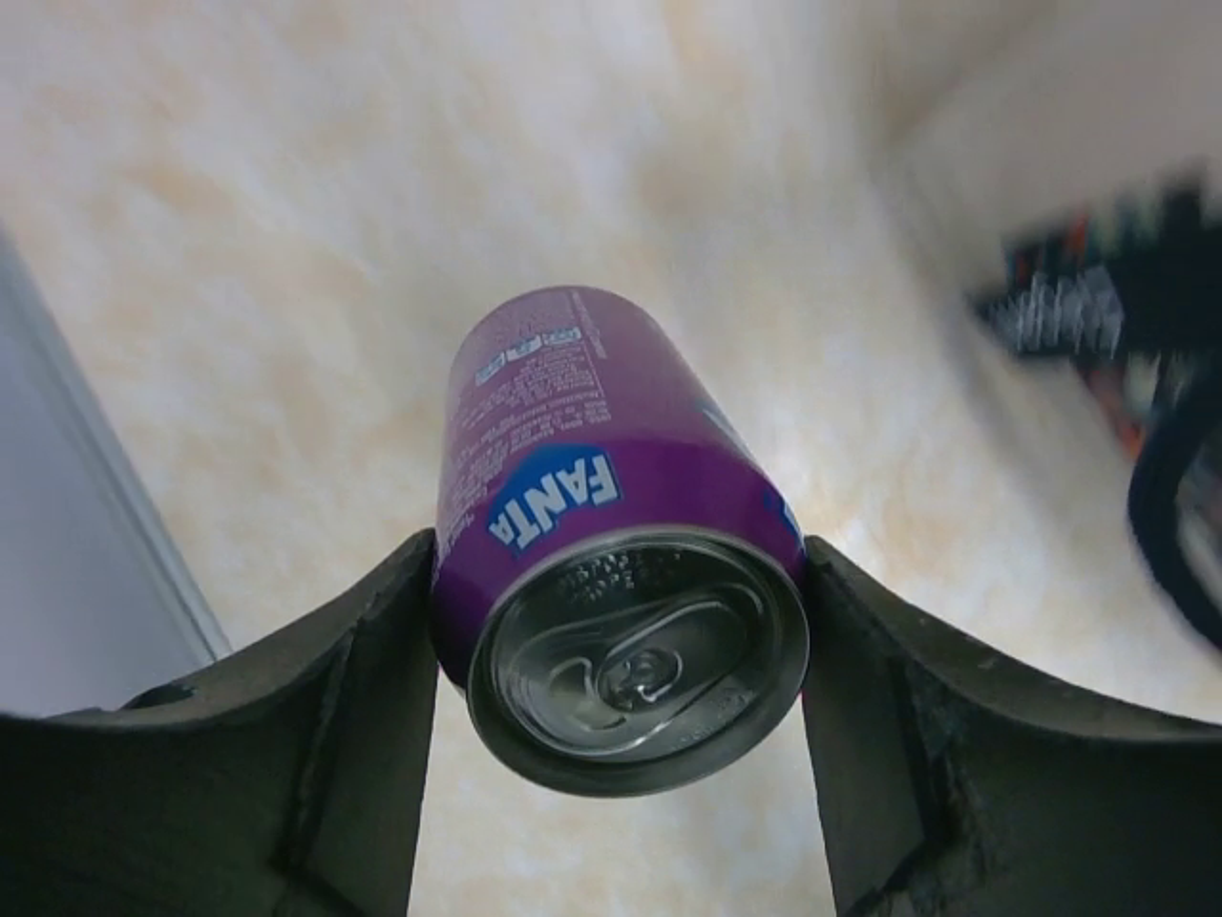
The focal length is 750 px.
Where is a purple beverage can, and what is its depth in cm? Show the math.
Location: (621, 635)
Edge pixels: (438, 541), (800, 541)
Span in the image = 800 - 438 = 362 px
Actual span: about 5.8 cm
Depth = focal length * actual span / span in the image = 750 * 5.8 / 362 = 12.0 cm
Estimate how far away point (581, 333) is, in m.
0.15
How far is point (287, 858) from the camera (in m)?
0.07
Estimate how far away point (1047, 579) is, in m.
0.36
